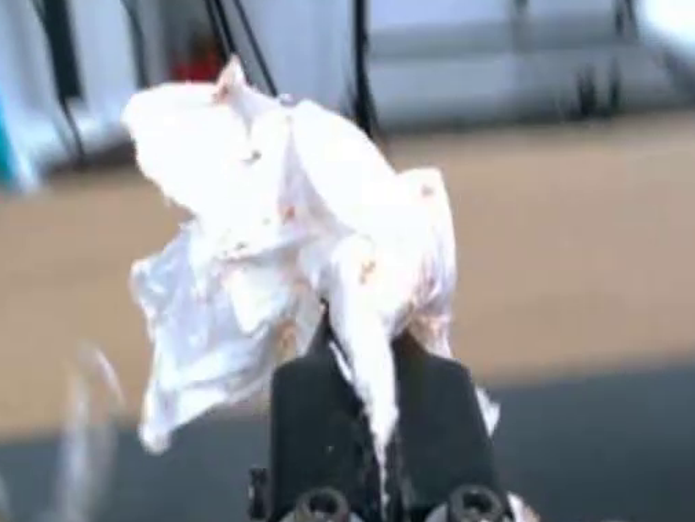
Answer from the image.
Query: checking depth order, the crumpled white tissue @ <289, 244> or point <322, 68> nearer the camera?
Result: crumpled white tissue @ <289, 244>
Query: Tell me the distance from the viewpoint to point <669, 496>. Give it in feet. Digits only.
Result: 1.0
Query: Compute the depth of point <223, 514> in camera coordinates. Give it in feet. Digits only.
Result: 0.9
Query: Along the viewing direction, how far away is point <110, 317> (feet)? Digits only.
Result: 1.3
